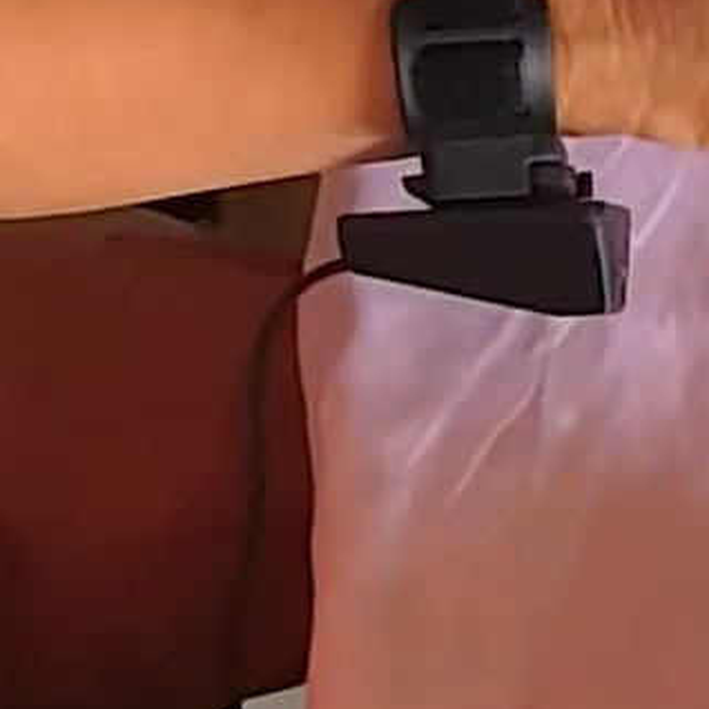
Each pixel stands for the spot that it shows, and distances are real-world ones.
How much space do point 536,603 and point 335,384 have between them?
84 millimetres

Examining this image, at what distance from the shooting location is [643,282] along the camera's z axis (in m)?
0.378

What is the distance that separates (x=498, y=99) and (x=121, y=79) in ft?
0.284

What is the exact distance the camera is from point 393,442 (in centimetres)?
36.9

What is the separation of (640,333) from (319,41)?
0.401 feet

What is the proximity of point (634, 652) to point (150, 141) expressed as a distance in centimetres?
17.3

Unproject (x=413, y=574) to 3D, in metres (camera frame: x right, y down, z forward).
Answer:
(0.015, 0.058, 0.349)

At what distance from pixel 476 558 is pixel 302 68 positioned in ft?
0.423

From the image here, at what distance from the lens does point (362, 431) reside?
1.216 feet

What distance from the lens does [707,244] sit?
1.251 ft

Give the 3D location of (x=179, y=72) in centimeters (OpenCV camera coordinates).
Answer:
(-3.9, -6.3, 32.4)

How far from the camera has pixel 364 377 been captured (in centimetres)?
37.7

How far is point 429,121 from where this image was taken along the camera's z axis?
320 mm

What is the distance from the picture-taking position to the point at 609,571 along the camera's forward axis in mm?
340

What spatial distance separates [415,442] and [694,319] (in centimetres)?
8.5

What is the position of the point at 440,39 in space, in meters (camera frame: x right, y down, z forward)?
(0.020, -0.069, 0.307)

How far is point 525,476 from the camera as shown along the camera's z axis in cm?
35.9

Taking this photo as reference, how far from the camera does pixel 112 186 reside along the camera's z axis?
14.09 inches
